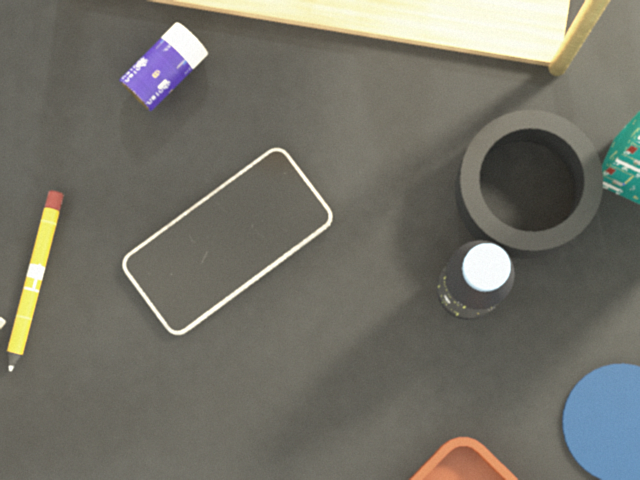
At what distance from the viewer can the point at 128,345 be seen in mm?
1130

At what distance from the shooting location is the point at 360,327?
113.2 centimetres

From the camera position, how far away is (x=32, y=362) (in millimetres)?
1129

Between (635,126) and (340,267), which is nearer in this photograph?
(635,126)

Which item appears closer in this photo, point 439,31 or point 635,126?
point 635,126

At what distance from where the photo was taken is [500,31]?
1.151 m

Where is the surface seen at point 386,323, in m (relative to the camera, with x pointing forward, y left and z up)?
(1.132, -0.049, -0.062)

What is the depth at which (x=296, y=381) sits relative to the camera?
112.6cm

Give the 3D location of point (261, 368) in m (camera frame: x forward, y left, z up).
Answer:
(1.128, 0.043, -0.095)

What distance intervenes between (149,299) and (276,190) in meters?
0.124

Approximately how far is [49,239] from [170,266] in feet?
0.303

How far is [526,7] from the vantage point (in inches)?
45.42

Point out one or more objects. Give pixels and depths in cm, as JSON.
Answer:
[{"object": "phone", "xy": [227, 241], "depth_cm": 113.3}, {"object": "marker", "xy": [34, 277], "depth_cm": 112.7}]

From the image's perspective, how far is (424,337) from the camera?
1.131 metres

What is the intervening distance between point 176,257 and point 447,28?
0.877ft

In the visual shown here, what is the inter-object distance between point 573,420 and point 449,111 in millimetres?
249

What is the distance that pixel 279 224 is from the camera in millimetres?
1135

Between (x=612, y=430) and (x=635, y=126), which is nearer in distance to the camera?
(x=635, y=126)
